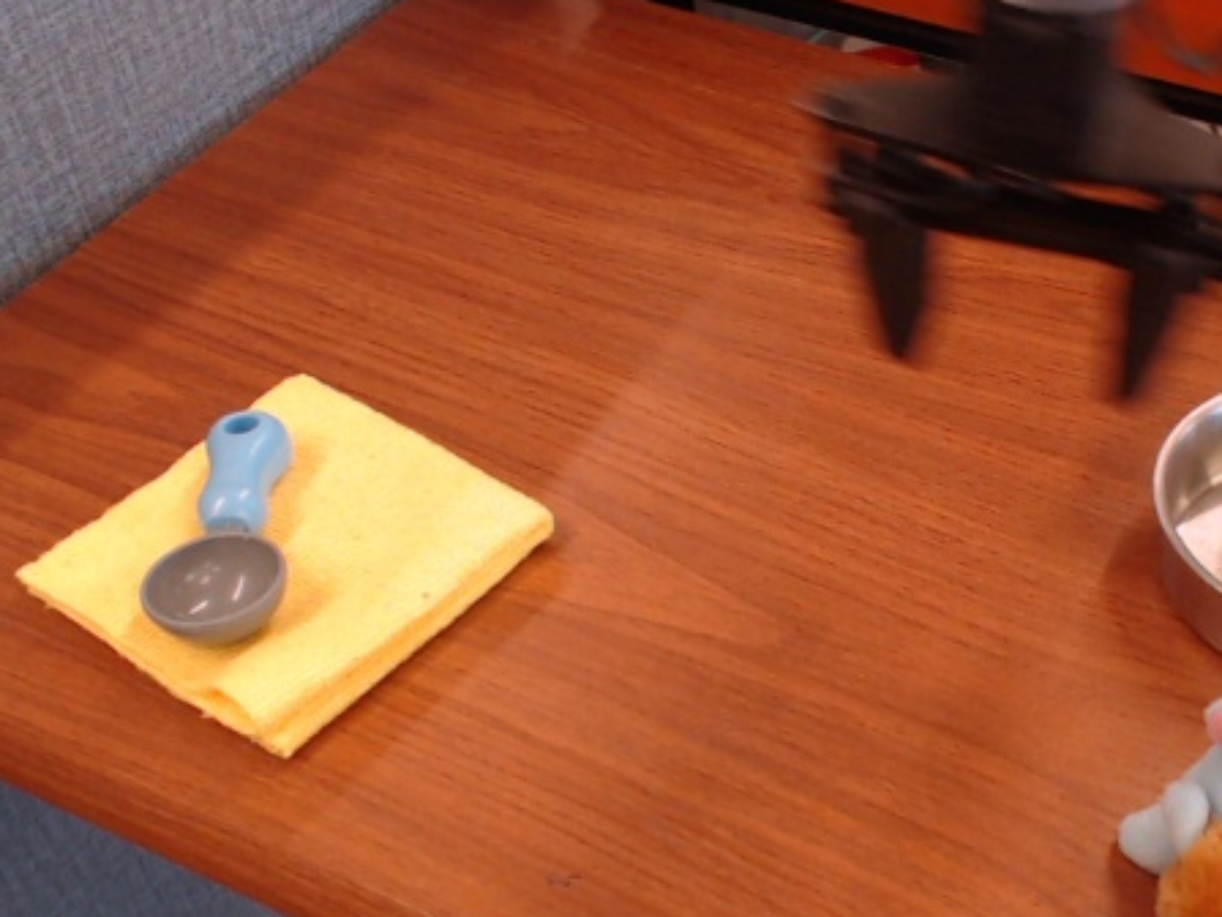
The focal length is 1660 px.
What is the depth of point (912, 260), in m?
0.387
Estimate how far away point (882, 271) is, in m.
0.383
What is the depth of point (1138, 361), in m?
0.380
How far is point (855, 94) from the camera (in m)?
0.368
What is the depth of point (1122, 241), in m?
0.367
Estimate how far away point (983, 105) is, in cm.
34.3
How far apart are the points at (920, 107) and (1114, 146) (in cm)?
4.3
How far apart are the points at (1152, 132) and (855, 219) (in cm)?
6.8
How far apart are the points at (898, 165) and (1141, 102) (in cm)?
5.5
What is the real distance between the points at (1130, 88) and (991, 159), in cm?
4.0
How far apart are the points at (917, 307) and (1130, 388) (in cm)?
5.6
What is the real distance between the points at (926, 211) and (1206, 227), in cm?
6.3
